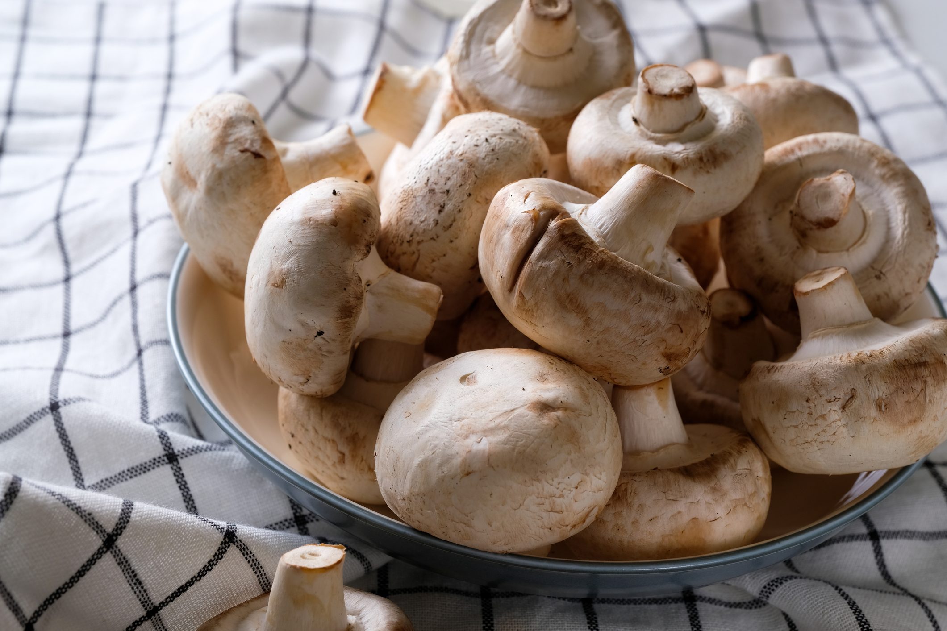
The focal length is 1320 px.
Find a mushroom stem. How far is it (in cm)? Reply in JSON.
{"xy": [637, 216], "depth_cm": 28.9}
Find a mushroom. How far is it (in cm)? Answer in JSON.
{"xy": [498, 450], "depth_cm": 27.0}
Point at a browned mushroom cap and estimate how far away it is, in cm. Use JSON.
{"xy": [598, 274], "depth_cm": 27.9}
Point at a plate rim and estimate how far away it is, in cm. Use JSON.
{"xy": [484, 555], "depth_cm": 27.7}
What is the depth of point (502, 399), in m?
0.277
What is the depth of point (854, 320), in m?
0.308
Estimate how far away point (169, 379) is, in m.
0.374
